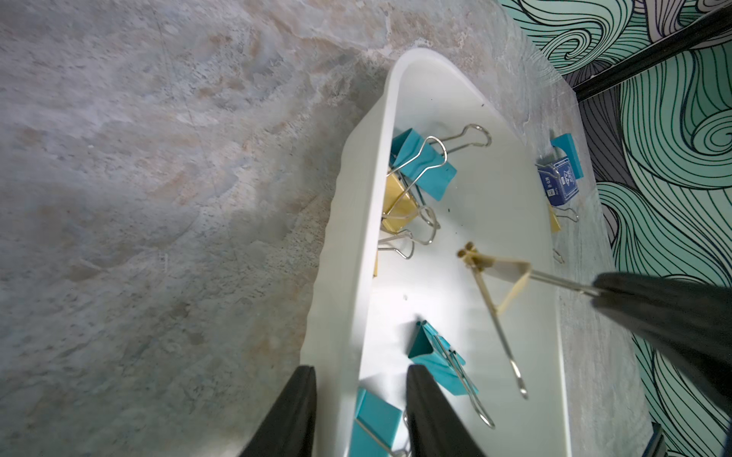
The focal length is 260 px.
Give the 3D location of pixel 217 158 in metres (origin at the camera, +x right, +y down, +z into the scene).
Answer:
(-0.071, -0.035, 0.126)

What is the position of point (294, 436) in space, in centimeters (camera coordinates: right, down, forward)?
(-1.7, 4.9, 6.6)

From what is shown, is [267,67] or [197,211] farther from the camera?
[267,67]

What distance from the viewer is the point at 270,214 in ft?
0.447

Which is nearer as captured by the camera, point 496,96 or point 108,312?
point 108,312

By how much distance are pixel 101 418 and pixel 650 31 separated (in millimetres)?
932

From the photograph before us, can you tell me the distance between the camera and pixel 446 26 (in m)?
0.294

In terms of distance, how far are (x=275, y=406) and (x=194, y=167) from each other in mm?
103

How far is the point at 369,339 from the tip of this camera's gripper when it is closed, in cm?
6.3

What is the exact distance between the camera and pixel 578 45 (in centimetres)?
54.9

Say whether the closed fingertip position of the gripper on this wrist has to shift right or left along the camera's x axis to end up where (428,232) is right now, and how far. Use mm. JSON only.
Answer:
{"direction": "right", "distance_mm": 54}

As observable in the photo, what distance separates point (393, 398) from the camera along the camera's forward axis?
0.160 metres

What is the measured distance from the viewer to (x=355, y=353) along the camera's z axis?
0.084m

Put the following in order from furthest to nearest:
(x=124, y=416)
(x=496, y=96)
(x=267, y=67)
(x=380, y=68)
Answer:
(x=496, y=96) > (x=380, y=68) > (x=267, y=67) > (x=124, y=416)

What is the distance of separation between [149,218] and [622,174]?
0.858 m

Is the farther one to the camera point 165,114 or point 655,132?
point 655,132

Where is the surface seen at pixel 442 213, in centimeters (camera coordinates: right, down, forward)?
(7.0, -1.6, 22.1)

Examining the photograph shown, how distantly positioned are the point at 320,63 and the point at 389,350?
0.609ft

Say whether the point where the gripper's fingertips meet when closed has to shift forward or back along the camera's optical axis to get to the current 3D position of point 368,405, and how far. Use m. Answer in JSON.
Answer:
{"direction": "forward", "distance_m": 0.043}

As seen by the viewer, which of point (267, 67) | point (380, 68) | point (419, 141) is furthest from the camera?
point (380, 68)

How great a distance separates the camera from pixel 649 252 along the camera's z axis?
1.827 ft

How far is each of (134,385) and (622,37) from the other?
35.00 inches

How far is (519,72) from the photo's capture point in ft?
1.368

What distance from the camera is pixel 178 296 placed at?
0.354ft

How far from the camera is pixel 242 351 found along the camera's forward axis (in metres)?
0.118

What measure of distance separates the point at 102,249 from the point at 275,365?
83 mm

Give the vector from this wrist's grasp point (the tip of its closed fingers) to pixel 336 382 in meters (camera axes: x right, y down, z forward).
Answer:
(-0.008, -0.005, -0.011)
